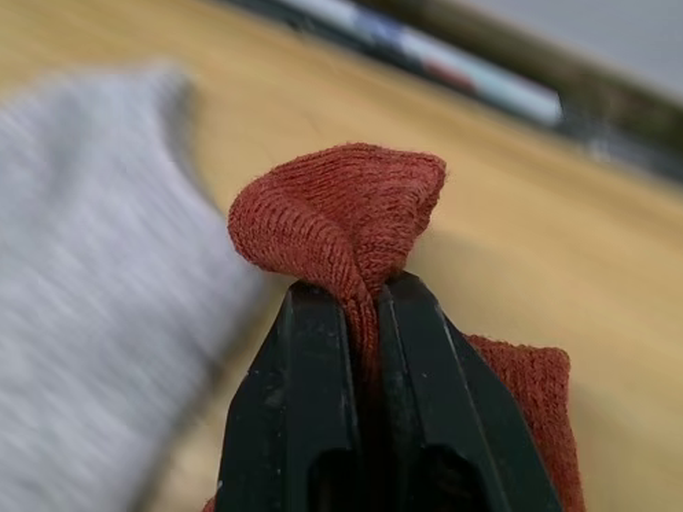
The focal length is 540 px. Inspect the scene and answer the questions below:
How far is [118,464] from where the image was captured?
0.340ft

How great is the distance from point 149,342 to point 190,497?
32 mm

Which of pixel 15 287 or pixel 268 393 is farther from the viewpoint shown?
pixel 15 287

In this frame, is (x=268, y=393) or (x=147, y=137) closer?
(x=268, y=393)

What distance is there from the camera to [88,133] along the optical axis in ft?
0.433

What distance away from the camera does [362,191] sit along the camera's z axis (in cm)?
10.0

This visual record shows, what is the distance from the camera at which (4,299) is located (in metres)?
0.115

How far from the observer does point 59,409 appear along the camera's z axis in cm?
10.6

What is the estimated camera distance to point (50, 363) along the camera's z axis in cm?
11.0

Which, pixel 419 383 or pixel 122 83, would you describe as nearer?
pixel 419 383

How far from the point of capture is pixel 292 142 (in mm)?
145

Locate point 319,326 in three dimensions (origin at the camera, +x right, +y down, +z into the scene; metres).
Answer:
(-0.003, 0.010, 0.077)

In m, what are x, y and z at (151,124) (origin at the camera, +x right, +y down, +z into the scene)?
(-0.049, -0.034, 0.133)

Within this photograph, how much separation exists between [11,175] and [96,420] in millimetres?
65

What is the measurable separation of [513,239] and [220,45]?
10.1 cm

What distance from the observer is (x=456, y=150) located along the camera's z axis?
0.490 ft

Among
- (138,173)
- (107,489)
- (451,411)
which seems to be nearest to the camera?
(451,411)

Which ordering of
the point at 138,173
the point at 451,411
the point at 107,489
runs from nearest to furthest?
1. the point at 451,411
2. the point at 107,489
3. the point at 138,173

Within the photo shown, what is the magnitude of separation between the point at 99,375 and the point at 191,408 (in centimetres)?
2.0

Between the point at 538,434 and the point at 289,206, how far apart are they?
0.057 m

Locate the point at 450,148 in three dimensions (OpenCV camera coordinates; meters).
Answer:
(0.030, -0.030, 0.149)

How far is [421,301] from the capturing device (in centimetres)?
8.2
